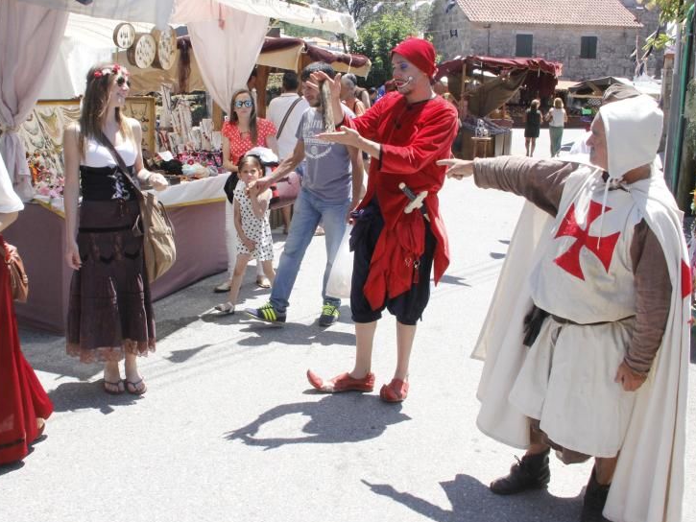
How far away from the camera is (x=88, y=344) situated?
4.07 m

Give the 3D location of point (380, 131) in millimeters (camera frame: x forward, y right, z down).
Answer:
(3914, 164, -657)

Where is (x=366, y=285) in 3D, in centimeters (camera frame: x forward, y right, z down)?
(398, 9, 13)

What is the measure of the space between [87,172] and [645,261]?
272cm

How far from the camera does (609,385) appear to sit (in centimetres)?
279

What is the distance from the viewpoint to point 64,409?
4.03 metres

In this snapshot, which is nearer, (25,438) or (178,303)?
(25,438)

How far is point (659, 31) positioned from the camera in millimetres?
15014

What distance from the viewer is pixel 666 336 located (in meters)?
2.66

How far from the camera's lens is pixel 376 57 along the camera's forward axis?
1453 inches

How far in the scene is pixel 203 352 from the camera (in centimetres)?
501

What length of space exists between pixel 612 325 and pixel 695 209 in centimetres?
317

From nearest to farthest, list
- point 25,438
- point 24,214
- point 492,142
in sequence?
1. point 25,438
2. point 24,214
3. point 492,142

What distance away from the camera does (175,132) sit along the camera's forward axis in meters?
8.70

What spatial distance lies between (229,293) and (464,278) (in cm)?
231

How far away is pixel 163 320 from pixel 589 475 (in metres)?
3.34

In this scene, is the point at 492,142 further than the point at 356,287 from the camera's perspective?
Yes

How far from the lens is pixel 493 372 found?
124 inches

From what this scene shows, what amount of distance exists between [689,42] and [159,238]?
6766 millimetres

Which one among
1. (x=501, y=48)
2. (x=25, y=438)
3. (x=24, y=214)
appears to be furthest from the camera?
(x=501, y=48)

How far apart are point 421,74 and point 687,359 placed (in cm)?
182

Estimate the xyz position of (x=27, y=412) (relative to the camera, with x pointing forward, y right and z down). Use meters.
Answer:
(3.46, -1.48, 0.70)

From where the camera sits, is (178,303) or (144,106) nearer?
(178,303)
